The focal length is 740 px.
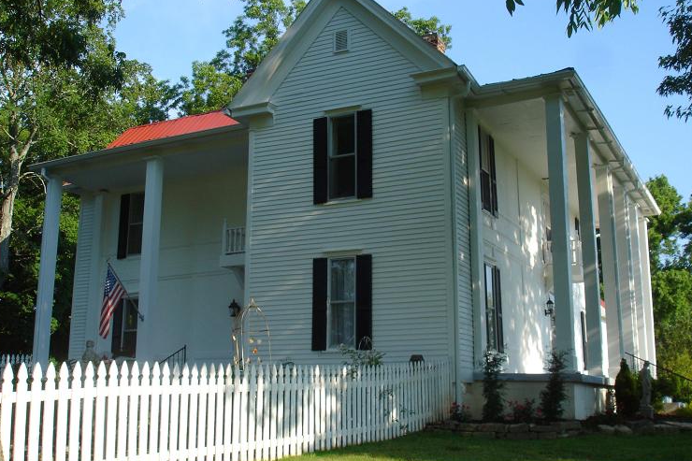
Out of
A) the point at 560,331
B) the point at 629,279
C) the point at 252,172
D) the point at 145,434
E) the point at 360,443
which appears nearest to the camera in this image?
the point at 145,434

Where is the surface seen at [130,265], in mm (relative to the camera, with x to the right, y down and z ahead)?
(-6024, 966, 20828)

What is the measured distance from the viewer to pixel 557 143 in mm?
14724

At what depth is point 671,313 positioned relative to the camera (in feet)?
132

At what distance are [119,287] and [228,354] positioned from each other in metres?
3.34

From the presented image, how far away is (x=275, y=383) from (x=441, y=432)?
13.2 feet

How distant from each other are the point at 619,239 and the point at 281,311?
10.8 meters

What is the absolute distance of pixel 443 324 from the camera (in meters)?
14.2

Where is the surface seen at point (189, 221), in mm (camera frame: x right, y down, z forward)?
(-4236, -254, 20145)

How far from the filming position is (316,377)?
35.0 ft

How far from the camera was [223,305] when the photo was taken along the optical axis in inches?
743

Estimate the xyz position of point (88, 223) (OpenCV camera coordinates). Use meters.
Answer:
(-7.62, -0.19, 22.02)

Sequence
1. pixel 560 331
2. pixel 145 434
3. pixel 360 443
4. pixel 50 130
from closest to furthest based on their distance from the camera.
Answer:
1. pixel 145 434
2. pixel 360 443
3. pixel 560 331
4. pixel 50 130

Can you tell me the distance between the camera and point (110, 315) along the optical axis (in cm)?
1627

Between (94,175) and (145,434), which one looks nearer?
(145,434)

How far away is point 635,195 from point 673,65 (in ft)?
18.8

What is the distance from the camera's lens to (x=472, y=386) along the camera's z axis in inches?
568

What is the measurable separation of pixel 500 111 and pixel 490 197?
196 cm

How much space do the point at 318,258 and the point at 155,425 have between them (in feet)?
26.2

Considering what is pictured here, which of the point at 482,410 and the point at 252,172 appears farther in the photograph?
the point at 252,172

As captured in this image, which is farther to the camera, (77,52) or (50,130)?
(50,130)

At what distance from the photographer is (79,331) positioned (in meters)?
21.2

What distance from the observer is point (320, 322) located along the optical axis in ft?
50.6
